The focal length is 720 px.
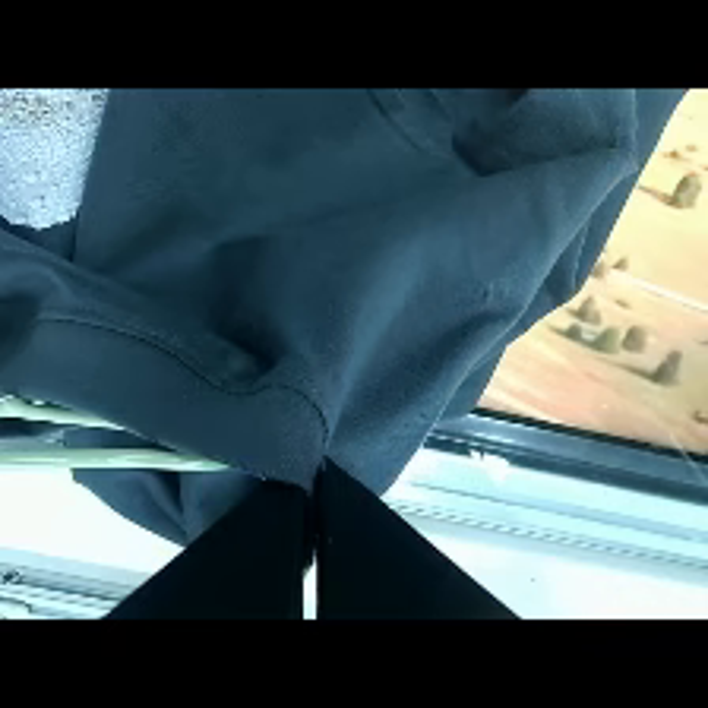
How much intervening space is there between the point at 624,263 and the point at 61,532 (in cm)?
31.8

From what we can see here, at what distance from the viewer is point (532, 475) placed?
372 mm

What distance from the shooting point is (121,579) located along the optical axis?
413mm

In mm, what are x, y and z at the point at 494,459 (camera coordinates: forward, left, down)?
(369, -95, 34)

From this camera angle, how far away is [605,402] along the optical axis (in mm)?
351

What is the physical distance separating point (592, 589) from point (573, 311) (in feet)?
0.548

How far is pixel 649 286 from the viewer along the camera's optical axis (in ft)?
1.049

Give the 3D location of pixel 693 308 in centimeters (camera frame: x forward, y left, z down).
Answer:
(32.4, -17.2, -3.8)

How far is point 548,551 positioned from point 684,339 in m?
0.132

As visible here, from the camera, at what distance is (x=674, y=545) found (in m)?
0.387

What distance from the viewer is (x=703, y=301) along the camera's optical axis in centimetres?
32.2

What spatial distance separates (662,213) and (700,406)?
101 mm

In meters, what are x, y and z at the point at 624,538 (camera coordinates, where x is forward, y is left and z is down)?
(0.387, -0.169, 0.078)

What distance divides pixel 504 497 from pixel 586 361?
84 millimetres

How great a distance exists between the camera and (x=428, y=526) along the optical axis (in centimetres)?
38.6

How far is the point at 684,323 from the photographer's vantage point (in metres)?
0.328

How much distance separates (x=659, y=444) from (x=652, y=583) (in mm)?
88

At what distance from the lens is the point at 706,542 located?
0.384 meters
